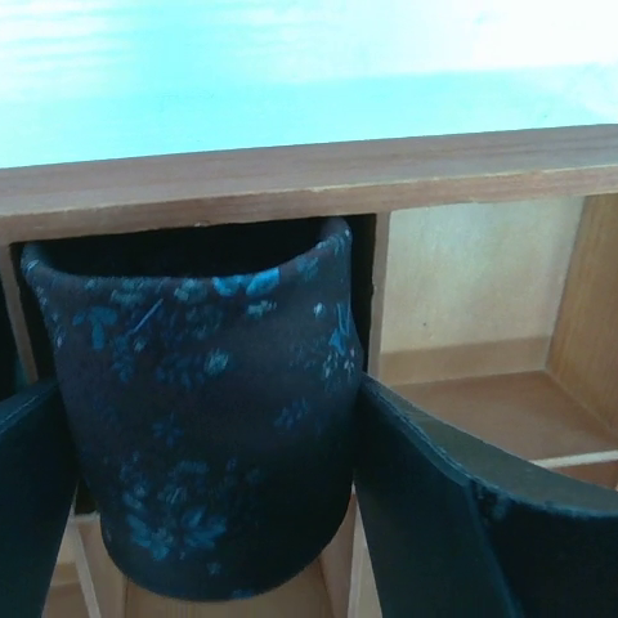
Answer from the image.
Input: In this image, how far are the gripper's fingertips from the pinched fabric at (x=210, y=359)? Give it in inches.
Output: 2.1 inches.
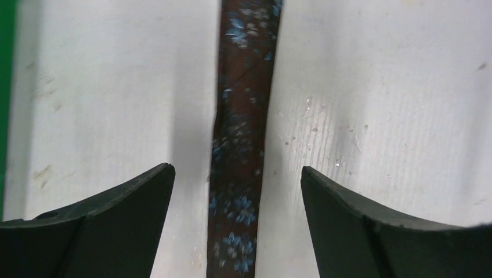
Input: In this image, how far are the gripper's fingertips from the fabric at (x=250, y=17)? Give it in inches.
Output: 4.1 inches.
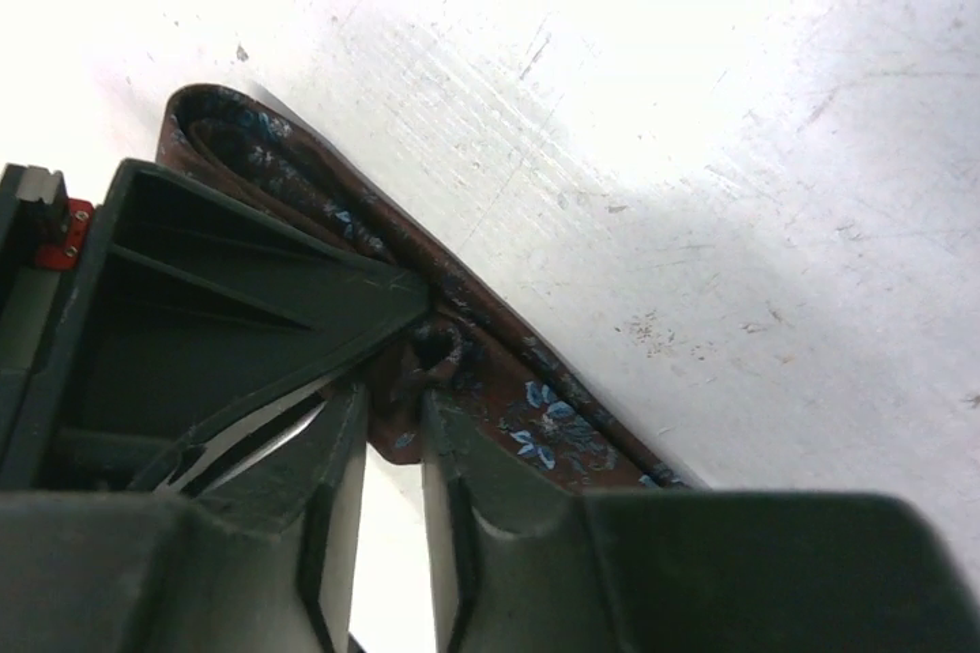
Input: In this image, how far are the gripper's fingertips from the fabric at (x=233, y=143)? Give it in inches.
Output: 3.5 inches.
